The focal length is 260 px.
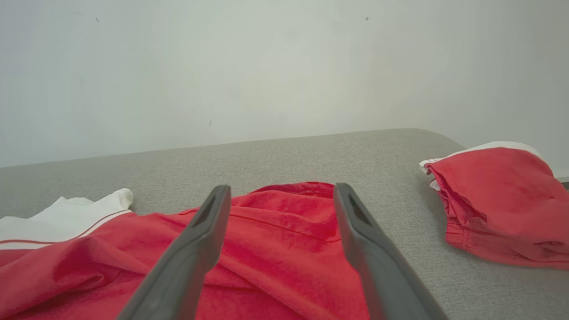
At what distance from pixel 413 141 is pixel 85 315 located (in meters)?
0.49

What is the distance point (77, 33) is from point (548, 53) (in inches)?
42.50

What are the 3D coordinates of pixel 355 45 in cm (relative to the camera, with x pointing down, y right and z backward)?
(-25.4, 15.7, -58.5)

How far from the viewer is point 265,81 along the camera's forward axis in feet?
2.00

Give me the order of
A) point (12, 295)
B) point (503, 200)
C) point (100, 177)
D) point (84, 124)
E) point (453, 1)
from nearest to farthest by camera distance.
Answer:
1. point (12, 295)
2. point (503, 200)
3. point (100, 177)
4. point (453, 1)
5. point (84, 124)

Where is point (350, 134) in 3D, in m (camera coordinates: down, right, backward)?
(-0.051, 0.130, -0.511)

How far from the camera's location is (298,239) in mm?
221

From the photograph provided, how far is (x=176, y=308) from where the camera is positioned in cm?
5.8

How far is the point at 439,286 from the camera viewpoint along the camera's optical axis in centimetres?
19.5

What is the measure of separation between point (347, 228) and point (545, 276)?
0.24 m

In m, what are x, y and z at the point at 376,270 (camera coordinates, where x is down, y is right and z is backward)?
(0.031, 0.026, -0.068)

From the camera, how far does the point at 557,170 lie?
0.73 m

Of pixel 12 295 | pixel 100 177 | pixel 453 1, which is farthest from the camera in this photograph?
pixel 453 1

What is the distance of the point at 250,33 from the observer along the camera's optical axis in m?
0.57

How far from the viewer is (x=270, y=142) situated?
0.49m

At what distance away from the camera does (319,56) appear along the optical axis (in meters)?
0.59

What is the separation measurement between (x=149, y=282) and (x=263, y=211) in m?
0.17

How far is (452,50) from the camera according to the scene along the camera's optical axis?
1.949 ft

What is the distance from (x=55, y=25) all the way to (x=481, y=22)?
92.0 centimetres

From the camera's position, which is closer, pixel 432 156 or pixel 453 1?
pixel 432 156

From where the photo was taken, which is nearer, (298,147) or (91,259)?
(91,259)

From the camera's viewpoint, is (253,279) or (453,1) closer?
(253,279)

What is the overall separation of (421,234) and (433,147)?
23.4 centimetres
